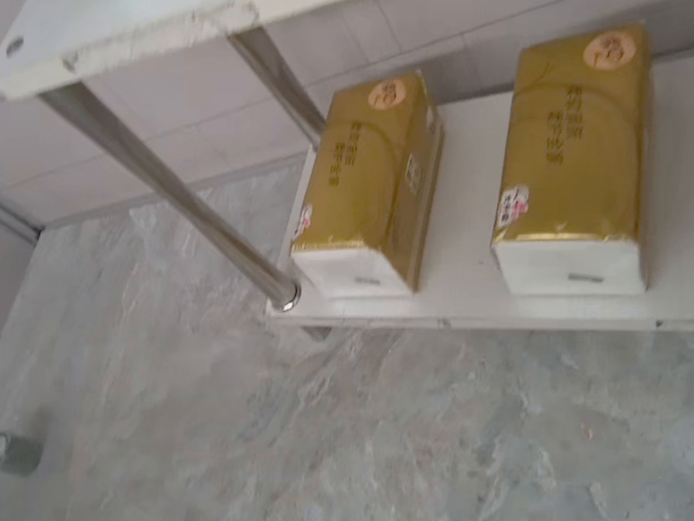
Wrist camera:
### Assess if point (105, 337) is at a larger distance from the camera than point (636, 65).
Yes

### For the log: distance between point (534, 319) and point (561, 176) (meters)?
0.102

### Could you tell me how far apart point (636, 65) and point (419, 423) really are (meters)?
0.296

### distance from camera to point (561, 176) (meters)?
0.374

